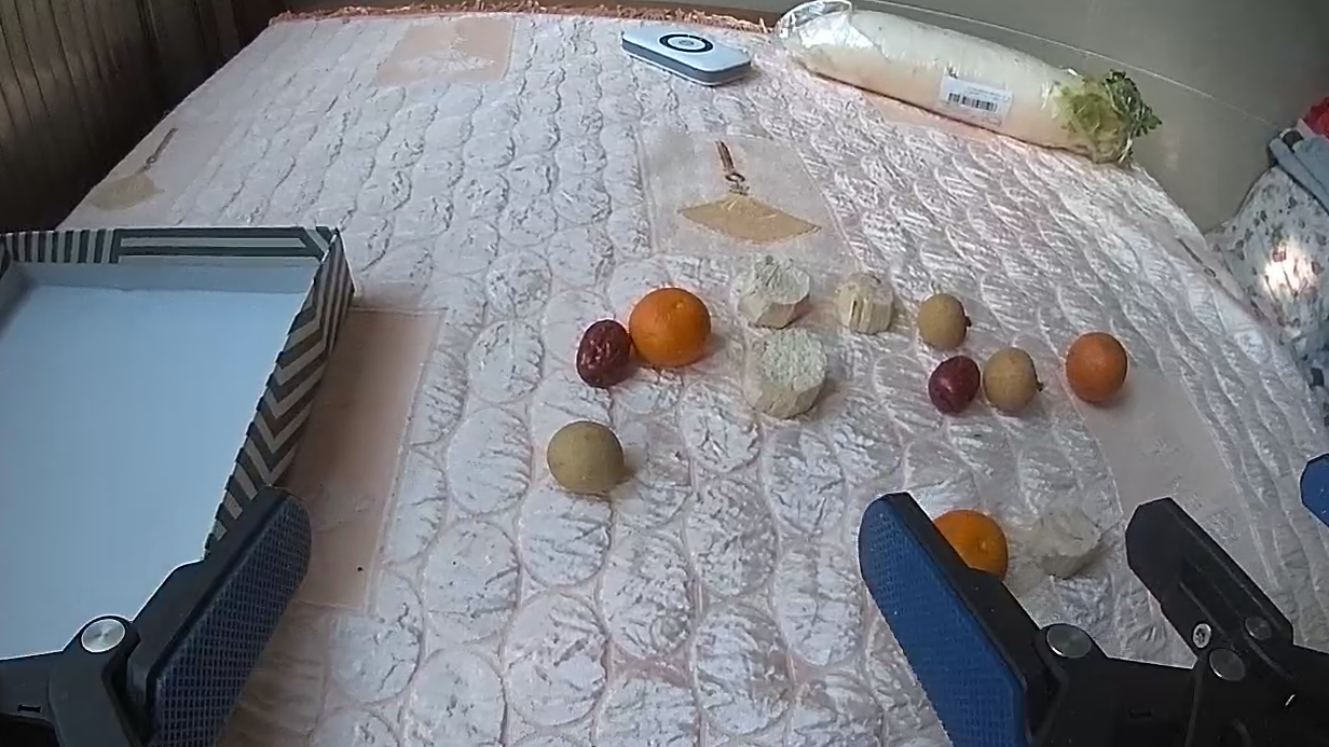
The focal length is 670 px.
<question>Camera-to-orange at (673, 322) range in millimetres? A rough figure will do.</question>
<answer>approx. 252 mm</answer>
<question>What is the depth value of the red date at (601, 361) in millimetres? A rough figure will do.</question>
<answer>approx. 249 mm</answer>
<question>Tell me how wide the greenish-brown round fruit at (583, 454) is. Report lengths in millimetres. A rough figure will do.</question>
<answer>approx. 25 mm</answer>
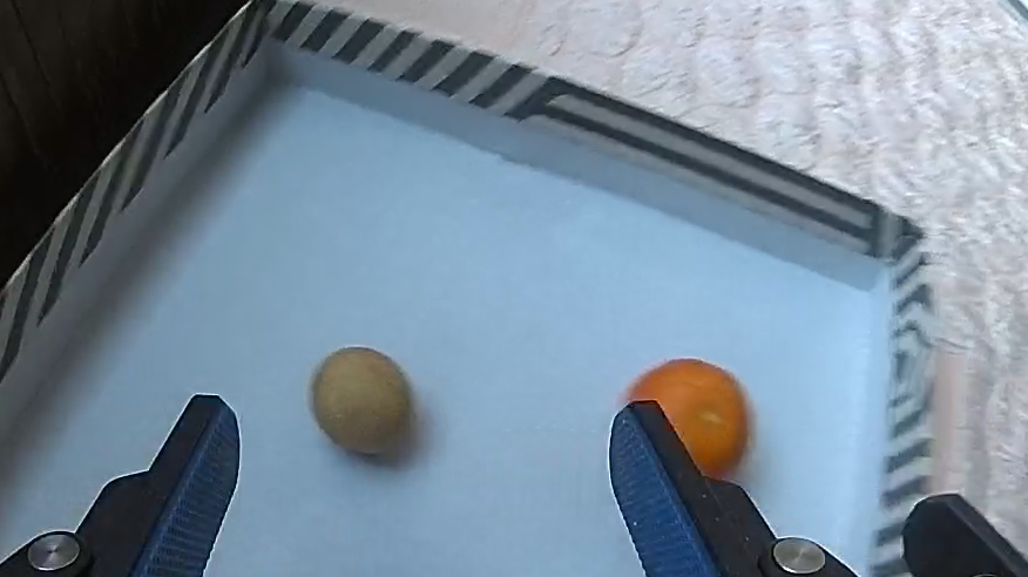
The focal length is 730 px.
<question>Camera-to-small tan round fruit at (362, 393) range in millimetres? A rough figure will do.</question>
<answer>approx. 162 mm</answer>
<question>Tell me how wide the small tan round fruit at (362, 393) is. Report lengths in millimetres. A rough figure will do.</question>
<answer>approx. 24 mm</answer>
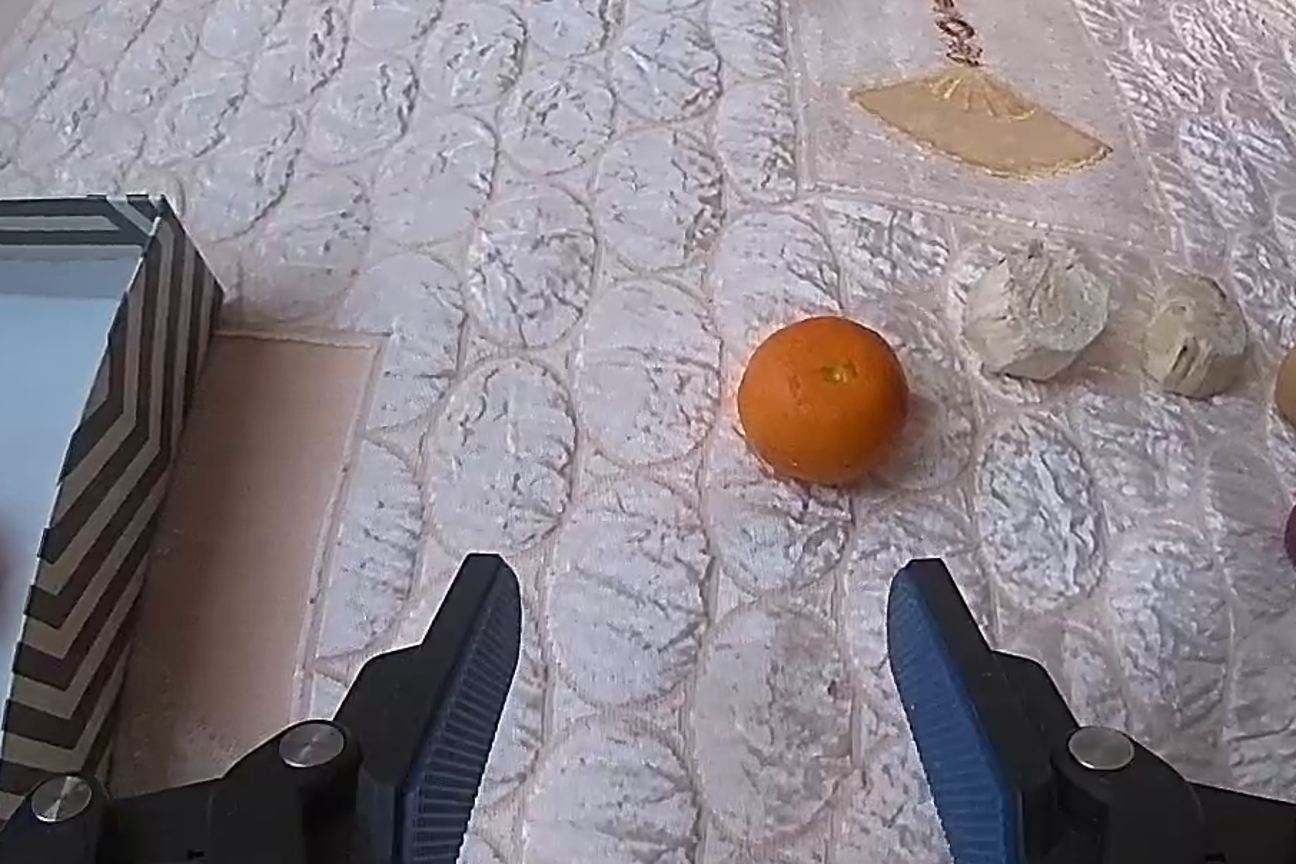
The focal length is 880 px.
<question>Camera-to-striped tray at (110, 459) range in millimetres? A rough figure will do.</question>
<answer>approx. 138 mm</answer>
